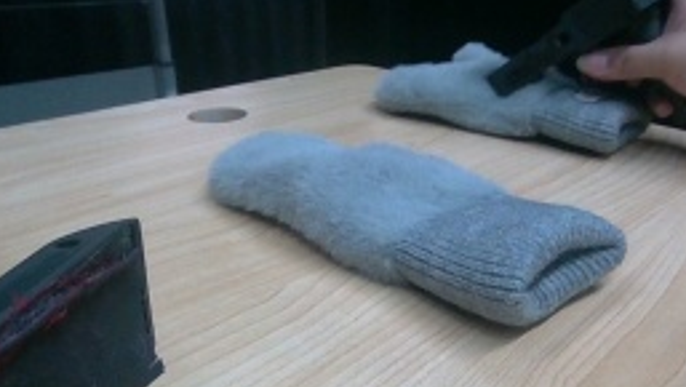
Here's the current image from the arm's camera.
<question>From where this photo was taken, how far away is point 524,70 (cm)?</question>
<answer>42.4 cm.</answer>
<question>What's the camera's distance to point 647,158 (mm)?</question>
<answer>402 mm.</answer>
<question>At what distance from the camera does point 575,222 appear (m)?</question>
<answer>0.218 m.</answer>
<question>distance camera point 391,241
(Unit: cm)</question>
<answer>24.6 cm.</answer>
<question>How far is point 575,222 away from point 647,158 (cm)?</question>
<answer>22.7 cm.</answer>
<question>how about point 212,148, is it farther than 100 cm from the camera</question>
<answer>No.</answer>
